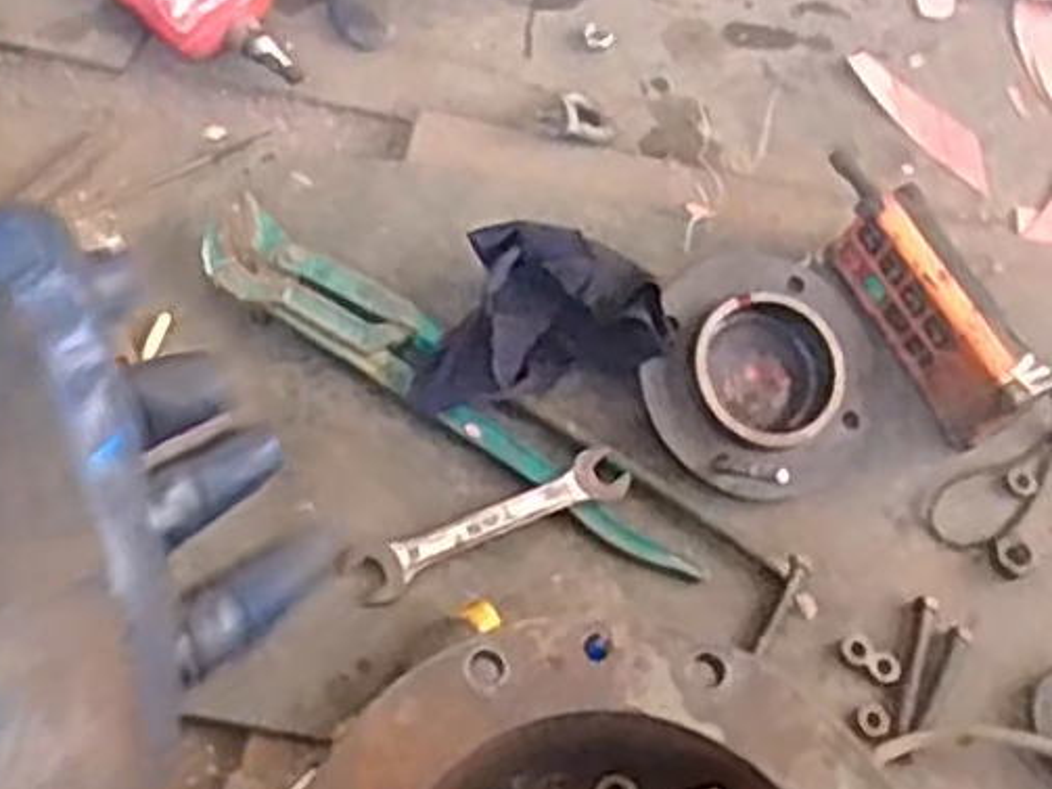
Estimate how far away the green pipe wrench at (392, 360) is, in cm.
86.1
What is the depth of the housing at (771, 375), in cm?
86.0
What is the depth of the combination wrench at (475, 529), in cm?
81.0
